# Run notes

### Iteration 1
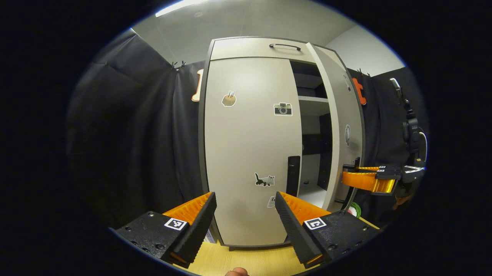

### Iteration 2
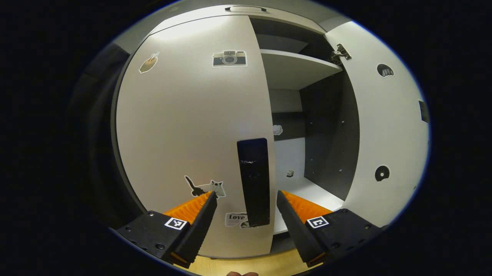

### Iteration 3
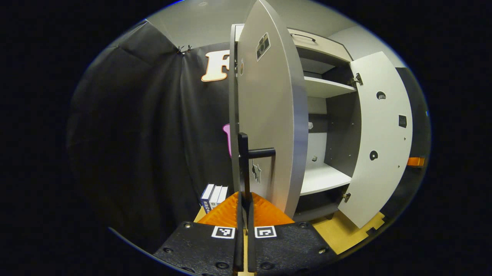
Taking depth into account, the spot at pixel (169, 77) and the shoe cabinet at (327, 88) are 83.1cm apart.
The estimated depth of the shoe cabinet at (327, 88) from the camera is 33.6cm.
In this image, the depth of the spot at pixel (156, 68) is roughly 44.0cm.
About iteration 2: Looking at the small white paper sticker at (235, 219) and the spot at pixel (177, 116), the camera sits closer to the spot at pixel (177, 116).
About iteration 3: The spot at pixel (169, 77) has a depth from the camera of 55.5cm.
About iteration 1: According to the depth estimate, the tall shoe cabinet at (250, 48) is 29.2cm from the camera.
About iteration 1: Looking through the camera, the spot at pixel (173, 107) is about 70.5cm away.
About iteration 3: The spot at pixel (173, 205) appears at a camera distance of 55.0cm.
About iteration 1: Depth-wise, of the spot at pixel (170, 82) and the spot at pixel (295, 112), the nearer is the spot at pixel (295, 112).
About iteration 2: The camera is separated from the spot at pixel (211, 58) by 13.2cm.
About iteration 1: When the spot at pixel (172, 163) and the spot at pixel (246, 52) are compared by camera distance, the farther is the spot at pixel (172, 163).
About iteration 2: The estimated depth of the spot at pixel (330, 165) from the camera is 31.7cm.
